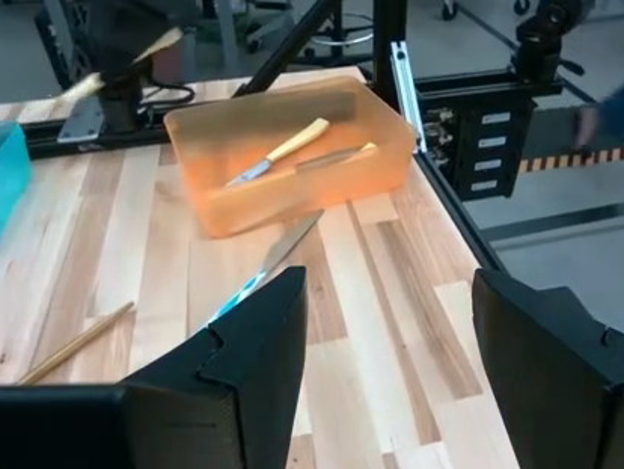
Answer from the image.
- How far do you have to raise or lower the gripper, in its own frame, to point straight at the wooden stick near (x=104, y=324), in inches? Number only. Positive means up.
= -7.3
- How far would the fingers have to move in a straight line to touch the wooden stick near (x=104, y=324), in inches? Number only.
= 15.3
